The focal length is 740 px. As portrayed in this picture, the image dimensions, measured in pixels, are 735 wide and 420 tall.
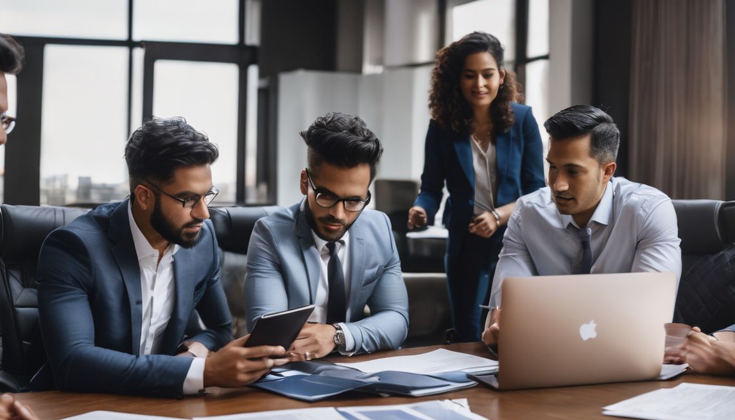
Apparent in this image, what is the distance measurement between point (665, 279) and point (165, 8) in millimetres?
7690

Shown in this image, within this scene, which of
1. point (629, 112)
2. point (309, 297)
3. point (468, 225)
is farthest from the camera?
point (629, 112)

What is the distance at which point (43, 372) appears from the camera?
5.92ft

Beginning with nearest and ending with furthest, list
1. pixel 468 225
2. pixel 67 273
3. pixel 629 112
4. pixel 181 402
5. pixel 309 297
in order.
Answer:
pixel 181 402 < pixel 67 273 < pixel 309 297 < pixel 468 225 < pixel 629 112

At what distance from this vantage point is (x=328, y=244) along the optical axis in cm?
212

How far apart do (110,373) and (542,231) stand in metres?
1.33

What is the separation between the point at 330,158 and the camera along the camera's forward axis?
6.72ft

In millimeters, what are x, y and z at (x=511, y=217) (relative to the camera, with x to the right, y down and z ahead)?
(454, 23, 2345)

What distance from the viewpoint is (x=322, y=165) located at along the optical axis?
2.06m

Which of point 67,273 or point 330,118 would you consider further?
point 330,118

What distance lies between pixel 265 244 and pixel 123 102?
21.1 feet

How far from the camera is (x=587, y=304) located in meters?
1.48

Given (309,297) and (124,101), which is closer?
(309,297)

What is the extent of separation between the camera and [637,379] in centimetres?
157

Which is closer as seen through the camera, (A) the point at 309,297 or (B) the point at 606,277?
(B) the point at 606,277

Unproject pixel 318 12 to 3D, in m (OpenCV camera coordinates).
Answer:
(-0.53, -2.09, 7.84)

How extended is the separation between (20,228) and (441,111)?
157 cm

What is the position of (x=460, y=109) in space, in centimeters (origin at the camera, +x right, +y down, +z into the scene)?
(36, -39, 288)

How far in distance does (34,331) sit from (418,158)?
466 centimetres

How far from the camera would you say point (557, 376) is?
59.0 inches

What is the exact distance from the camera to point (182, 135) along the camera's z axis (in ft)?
5.98

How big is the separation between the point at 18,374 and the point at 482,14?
512 cm

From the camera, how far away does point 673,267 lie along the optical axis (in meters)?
2.06
